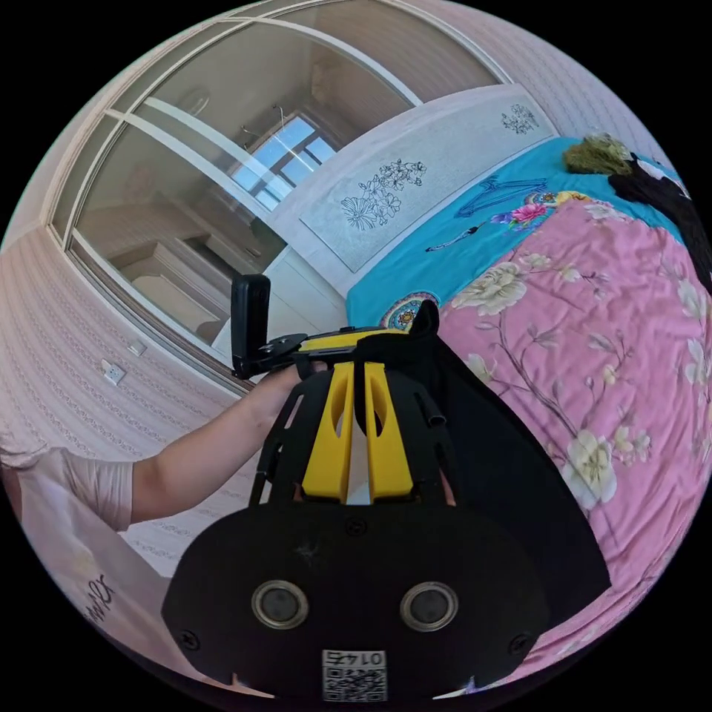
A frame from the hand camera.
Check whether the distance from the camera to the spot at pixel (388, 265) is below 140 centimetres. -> yes
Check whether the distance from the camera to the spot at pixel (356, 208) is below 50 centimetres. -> no
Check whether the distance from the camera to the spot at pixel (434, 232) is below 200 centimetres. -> yes
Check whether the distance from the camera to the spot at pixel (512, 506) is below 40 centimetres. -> yes
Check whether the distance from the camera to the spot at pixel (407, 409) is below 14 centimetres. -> yes
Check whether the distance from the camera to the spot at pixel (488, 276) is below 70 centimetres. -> yes
